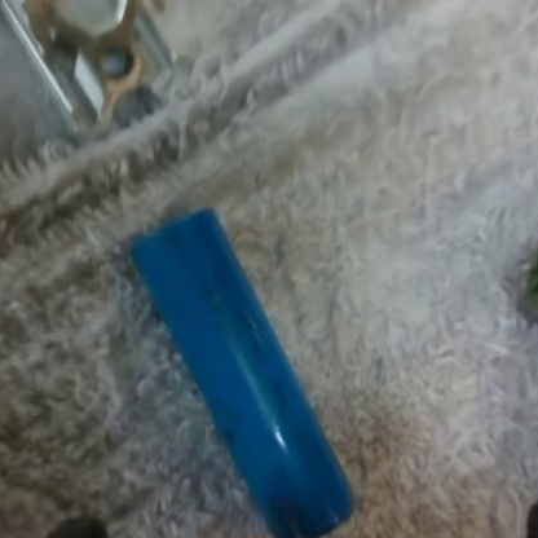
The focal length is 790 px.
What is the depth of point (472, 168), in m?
0.177
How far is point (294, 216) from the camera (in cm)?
16.5
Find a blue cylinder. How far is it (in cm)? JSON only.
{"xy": [206, 300], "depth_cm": 14.5}
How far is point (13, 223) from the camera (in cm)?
14.9
